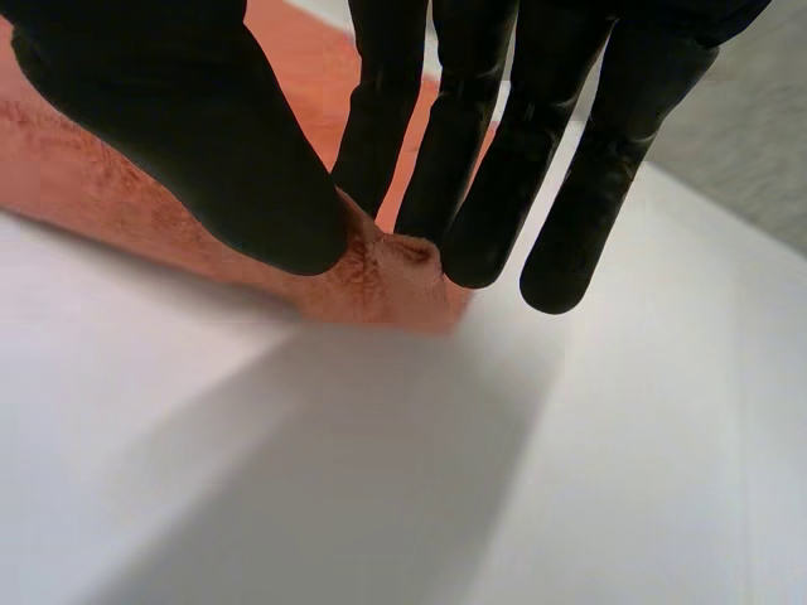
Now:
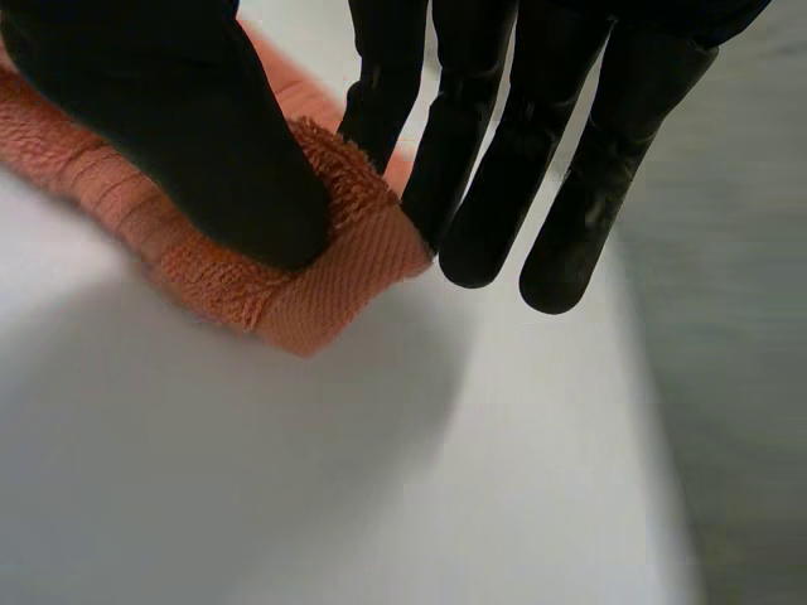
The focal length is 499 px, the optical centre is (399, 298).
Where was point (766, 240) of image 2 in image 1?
out of view
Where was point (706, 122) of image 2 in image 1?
out of view
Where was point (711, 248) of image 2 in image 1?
out of view
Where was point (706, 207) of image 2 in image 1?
out of view
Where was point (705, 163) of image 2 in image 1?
out of view
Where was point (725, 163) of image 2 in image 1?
out of view
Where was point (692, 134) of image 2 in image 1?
out of view
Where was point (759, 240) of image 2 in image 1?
out of view
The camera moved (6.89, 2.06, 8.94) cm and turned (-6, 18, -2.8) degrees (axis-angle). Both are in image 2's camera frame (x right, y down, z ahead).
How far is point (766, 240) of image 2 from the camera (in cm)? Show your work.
In image 1: out of view, so can't triangulate
Depth by eye ≈ 49.9 cm
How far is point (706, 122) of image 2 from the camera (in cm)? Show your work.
In image 1: out of view, so can't triangulate
Depth by eye ≈ 48.5 cm
